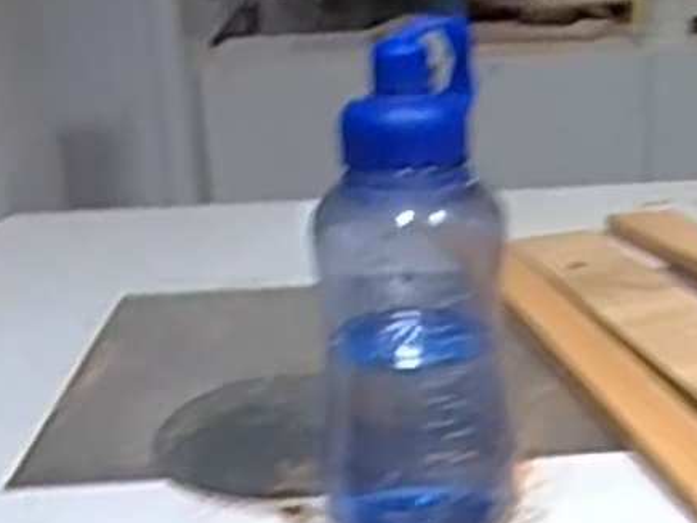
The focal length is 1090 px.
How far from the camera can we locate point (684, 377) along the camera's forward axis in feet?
2.363

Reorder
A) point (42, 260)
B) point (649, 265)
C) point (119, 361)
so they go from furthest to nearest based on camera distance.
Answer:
1. point (42, 260)
2. point (649, 265)
3. point (119, 361)

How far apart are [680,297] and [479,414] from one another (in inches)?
13.83

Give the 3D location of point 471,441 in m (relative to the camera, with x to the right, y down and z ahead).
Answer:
(0.065, 0.094, 0.569)

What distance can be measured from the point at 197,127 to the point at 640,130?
3.229 ft

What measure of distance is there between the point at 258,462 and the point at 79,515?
109 mm

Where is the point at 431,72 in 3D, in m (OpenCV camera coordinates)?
(0.042, -0.096, 0.551)

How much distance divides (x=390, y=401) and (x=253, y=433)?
0.633 feet

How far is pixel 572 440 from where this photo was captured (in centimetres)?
70.3

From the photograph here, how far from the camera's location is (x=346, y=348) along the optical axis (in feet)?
1.977

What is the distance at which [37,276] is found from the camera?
1.066m

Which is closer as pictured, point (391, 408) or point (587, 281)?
point (391, 408)

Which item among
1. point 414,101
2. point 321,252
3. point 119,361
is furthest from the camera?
point 119,361

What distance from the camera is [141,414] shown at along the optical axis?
2.701 feet

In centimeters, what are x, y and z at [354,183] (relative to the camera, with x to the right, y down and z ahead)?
(0.3, -4.0, 56.7)

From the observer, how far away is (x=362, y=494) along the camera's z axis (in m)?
0.619

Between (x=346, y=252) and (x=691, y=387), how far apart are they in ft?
0.886

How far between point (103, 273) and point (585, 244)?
0.478m

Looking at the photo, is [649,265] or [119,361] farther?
[649,265]

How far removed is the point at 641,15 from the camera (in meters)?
2.601

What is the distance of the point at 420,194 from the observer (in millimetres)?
549

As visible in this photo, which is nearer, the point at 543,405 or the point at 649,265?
the point at 543,405

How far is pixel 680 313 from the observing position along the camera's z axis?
81.9 centimetres
